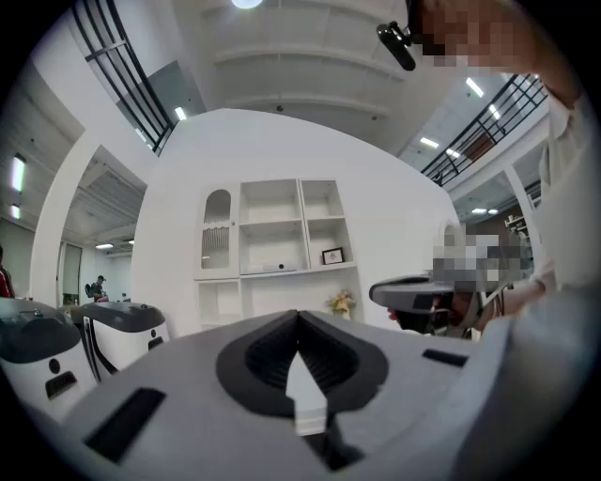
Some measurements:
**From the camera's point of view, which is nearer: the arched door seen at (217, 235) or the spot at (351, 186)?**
arched door seen at (217, 235)

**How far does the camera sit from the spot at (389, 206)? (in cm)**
126.4

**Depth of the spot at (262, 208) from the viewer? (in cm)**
113.4

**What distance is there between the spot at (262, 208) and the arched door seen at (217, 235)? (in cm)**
45.9

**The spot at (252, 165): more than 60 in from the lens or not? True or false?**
false

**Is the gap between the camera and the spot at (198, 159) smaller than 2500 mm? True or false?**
true

